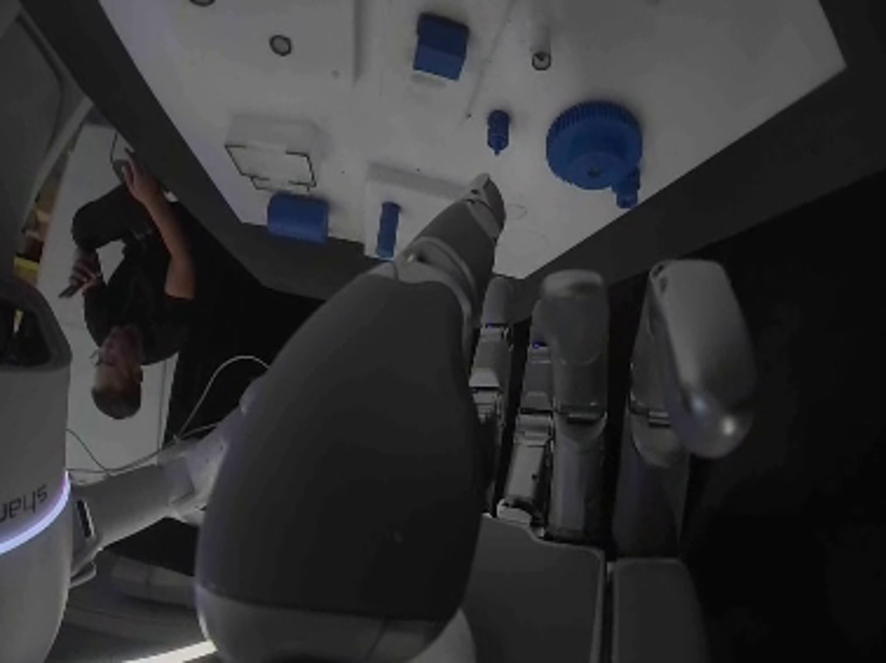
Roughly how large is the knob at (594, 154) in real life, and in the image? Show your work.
Real size ≈ 4.9 cm
Edges: (594, 101), (594, 190)
Size in the image = 190 − 101 = 89 px
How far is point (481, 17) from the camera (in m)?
0.115
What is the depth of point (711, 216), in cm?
21.0
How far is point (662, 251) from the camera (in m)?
0.286
